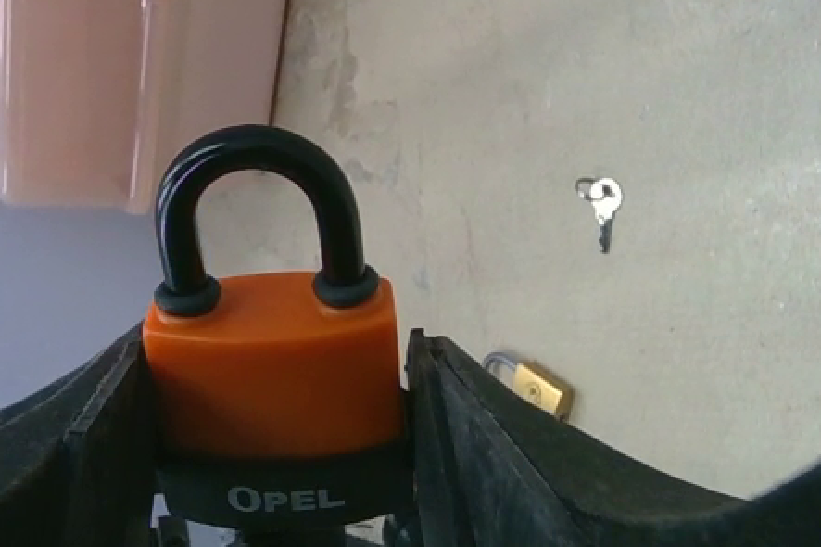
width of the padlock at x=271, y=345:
4 centimeters
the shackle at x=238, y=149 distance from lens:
12 centimeters
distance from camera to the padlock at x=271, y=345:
13 centimeters
